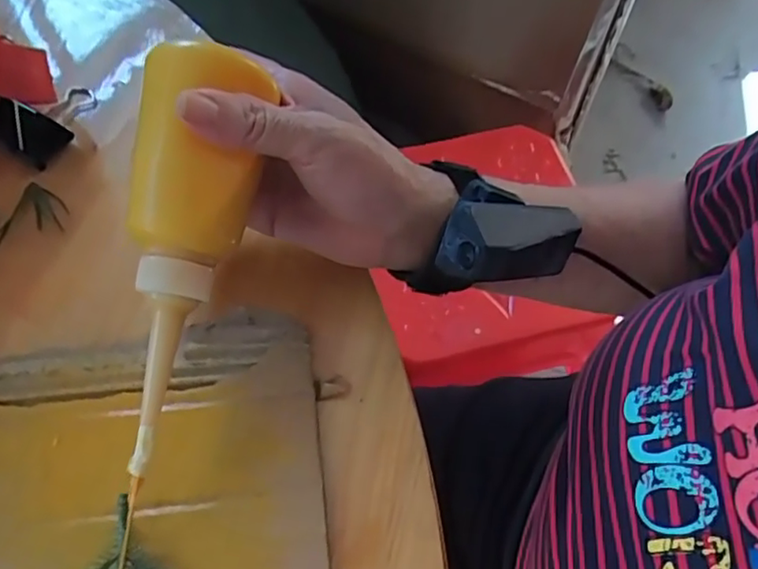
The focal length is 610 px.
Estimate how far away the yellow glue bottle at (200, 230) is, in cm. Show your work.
Edges: (195, 42), (139, 479)
Real size ~ 18.8 cm
Size in the image = sqrt((195 - 139)**2 + (479 - 42)**2) = 441 px
Distance = focal length * real size / size in the image = 610 * 18.8 / 441 = 26.0 cm
